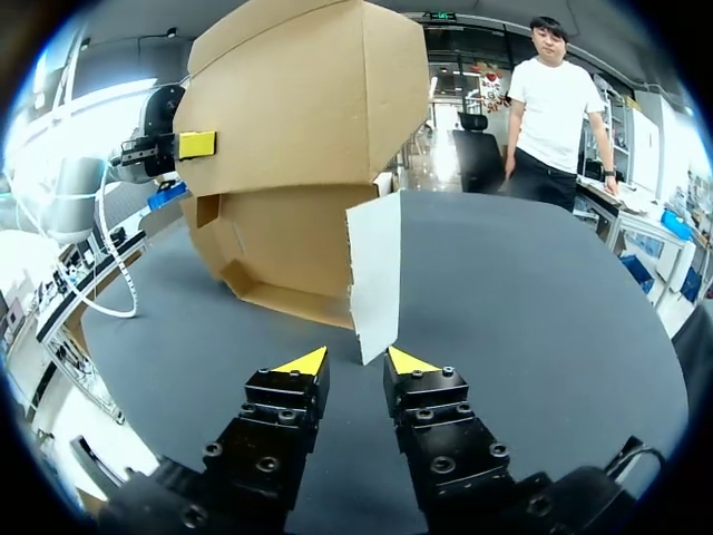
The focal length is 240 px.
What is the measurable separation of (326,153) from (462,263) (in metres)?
0.233

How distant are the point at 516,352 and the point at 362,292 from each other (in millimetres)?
152

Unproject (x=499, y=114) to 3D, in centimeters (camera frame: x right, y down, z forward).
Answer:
(177.3, -192.8, 208.5)

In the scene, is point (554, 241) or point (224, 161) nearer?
point (224, 161)

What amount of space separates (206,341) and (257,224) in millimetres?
146

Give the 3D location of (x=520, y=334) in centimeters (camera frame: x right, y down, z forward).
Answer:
(15.5, 6.4, 17.9)

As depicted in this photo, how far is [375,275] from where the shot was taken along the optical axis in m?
0.150

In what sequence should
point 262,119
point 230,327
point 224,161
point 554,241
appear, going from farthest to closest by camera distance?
point 554,241, point 230,327, point 224,161, point 262,119

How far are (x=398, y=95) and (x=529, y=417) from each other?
0.758ft

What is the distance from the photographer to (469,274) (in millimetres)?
269

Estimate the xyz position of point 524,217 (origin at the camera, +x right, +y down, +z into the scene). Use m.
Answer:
(0.353, -0.106, 0.403)

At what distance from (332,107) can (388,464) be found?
0.226m

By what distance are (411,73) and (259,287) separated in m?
0.292

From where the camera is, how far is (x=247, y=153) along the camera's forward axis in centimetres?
15.3

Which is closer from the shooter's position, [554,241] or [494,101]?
[554,241]

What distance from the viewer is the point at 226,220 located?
0.253 metres

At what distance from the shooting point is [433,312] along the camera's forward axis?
22.4 cm

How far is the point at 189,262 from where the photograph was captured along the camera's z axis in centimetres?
39.3

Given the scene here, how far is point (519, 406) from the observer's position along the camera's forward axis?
0.405 feet

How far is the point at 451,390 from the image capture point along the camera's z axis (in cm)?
7.2

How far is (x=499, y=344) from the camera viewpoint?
0.580ft

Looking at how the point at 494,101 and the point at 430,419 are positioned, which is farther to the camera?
the point at 494,101

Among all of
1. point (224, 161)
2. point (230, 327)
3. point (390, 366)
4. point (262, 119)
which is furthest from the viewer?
point (230, 327)
